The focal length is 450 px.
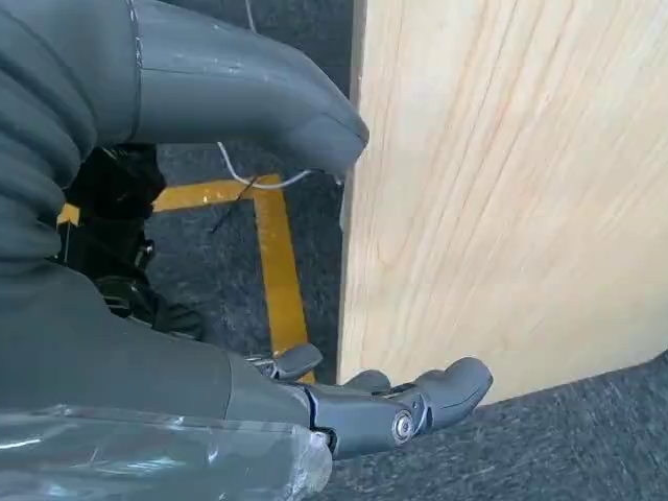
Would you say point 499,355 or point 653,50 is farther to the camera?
point 499,355

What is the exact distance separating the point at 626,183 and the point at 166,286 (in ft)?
2.508

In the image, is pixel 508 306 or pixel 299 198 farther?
pixel 299 198

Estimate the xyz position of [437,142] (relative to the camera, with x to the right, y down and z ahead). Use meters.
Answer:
(0.052, -0.054, 0.223)

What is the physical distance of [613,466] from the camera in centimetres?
71.2

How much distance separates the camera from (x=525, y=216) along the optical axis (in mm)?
296

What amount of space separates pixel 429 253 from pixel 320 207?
2.220 feet

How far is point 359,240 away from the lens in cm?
27.7

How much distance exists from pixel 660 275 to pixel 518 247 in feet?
0.781

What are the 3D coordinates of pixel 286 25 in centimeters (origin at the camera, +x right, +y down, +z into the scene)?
(-13.0, -63.0, 127.7)

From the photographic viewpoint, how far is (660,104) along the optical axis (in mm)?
234

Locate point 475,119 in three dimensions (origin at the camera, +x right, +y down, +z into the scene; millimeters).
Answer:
(69, -64, 215)

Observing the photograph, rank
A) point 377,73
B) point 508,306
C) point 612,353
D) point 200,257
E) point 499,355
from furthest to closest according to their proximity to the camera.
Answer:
point 200,257, point 612,353, point 499,355, point 508,306, point 377,73

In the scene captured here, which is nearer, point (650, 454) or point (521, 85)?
point (521, 85)

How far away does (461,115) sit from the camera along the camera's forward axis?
212 mm

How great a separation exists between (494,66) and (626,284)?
36.5 cm

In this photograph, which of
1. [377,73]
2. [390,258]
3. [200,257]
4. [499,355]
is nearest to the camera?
[377,73]

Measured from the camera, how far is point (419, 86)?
0.193 meters

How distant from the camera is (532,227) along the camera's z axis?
0.310 meters

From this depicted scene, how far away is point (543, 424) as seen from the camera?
29.29 inches

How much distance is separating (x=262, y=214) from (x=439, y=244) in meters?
0.686

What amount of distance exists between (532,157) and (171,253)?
769 millimetres

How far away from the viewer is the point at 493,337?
1.581ft
